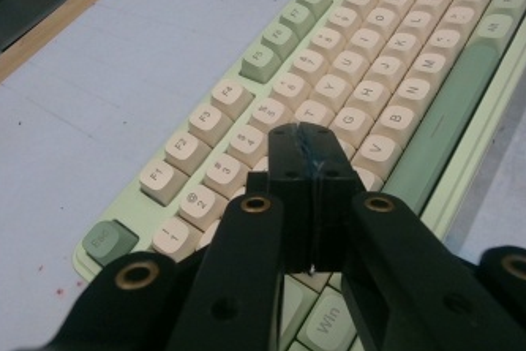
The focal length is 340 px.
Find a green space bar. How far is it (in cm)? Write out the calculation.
Pixel: (416, 174)
Edge pixels: (427, 113), (460, 132)
Size in the image = √((460 − 427)² + (132 − 113)²) = 38 px
True size ≈ 1.6 cm
Depth = focal length × true size ÷ size in the image = 340 × 1.6 ÷ 38 = 14.3 cm
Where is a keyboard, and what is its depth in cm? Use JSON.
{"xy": [389, 64], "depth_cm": 17.5}
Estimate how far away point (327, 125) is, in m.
0.169
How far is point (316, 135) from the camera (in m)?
0.110
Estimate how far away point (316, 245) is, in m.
0.090
